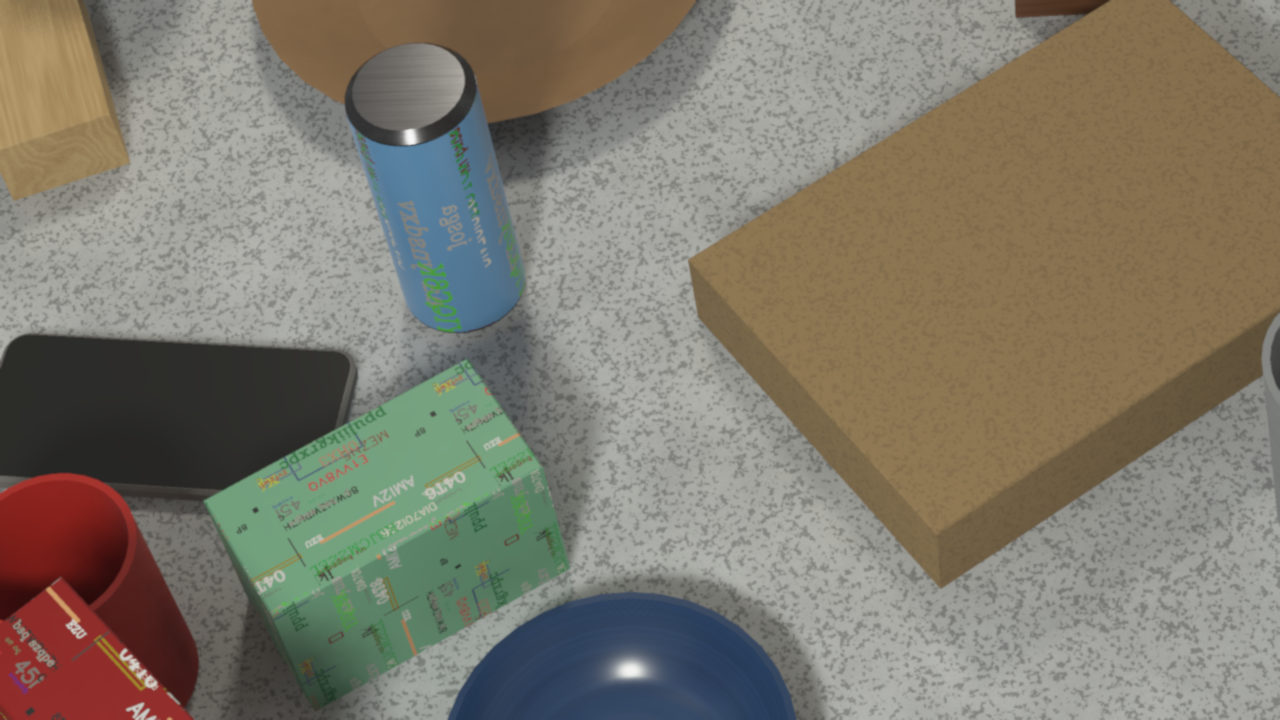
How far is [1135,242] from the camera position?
116.0 cm

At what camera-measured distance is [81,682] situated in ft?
3.088

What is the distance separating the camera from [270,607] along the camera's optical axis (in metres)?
1.070

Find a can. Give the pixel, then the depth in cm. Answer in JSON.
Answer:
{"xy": [436, 185], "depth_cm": 114.3}

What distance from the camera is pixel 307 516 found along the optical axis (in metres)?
1.091

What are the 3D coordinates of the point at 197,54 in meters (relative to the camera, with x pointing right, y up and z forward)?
(-0.206, 0.142, 1.341)

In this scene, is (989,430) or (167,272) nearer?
(989,430)

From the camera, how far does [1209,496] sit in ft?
3.729

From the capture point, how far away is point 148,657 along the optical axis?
3.605 ft

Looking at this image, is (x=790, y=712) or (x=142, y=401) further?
(x=142, y=401)

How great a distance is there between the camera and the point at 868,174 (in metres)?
1.197

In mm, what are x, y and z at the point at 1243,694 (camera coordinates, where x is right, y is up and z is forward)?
(228, -126, 1085)

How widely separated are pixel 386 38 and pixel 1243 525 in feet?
1.503

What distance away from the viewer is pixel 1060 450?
1108mm

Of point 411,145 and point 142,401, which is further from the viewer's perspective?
point 142,401

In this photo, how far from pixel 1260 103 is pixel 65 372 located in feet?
1.696

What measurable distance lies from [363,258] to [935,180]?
25.4 centimetres

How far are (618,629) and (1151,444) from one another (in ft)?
0.745
